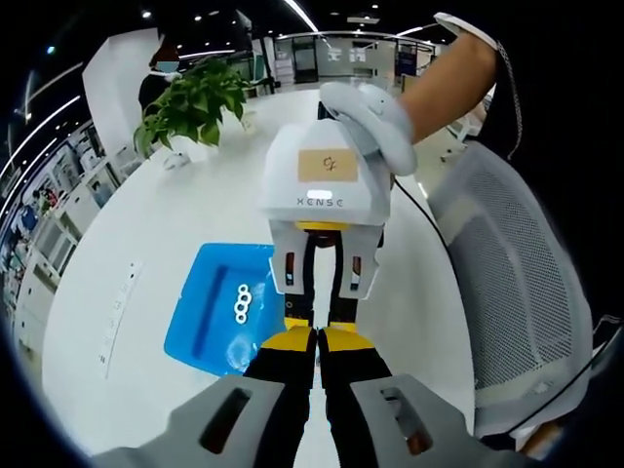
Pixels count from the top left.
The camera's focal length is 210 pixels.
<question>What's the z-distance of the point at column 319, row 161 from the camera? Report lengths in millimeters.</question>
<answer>84 mm</answer>
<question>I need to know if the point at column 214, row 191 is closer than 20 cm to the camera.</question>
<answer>no</answer>
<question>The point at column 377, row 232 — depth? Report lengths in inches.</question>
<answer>5.8 in</answer>
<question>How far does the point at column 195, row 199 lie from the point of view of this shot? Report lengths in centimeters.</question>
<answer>44.1 cm</answer>
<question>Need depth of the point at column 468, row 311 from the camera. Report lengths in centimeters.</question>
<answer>24.7 cm</answer>
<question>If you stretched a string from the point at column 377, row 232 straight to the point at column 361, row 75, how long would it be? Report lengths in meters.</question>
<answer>6.314 m</answer>
